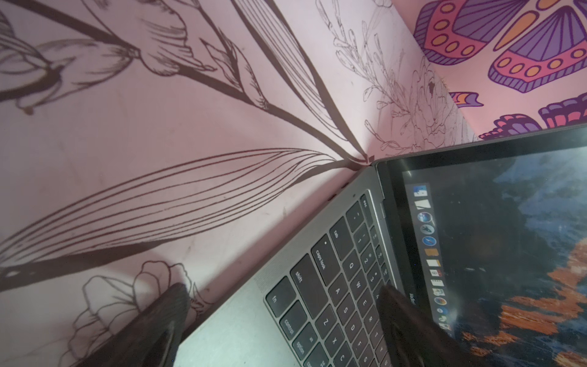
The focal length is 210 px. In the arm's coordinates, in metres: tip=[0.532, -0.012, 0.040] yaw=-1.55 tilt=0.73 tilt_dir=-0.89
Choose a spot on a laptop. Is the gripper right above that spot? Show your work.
Laptop: at (455, 224)
Where the gripper would land: (263, 278)
Offset right in the image ≈ 0.136 m
Offset up in the image ≈ 0.016 m
Image right, in the arm's axes = (cos(yaw), sin(yaw)) = (cos(-1.55), sin(-1.55)) = (0.021, -1.000)
Image up, in the arm's axes = (-sin(yaw), cos(yaw)) = (1.000, 0.021)
Move = offset right × image right + offset up × image up = 0.136 × (0.021, -1.000) + 0.016 × (1.000, 0.021) = (0.019, -0.136) m
Goal = tip + move = (0.532, -0.012) + (0.019, -0.136) = (0.551, -0.148) m
Distance to move = √(0.019² + (-0.136)²) = 0.137 m
Lined up (within 0.02 m)? 0.137 ≥ 0.02, so no
